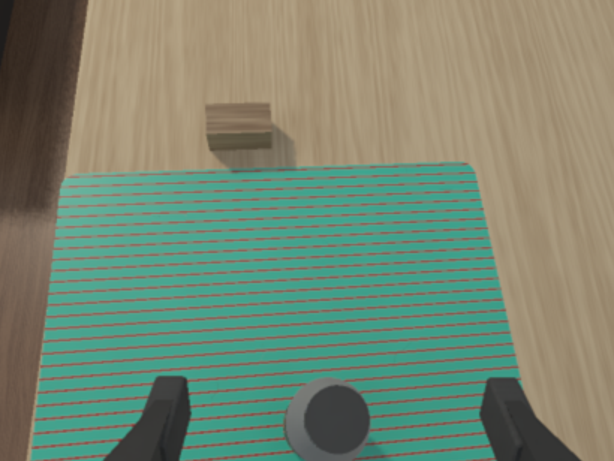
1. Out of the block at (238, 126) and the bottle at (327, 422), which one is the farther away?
The block
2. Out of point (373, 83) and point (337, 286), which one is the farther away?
Point (373, 83)
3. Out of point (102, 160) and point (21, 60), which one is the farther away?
Point (21, 60)
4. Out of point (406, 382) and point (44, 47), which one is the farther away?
Point (44, 47)
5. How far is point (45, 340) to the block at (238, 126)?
0.211 m
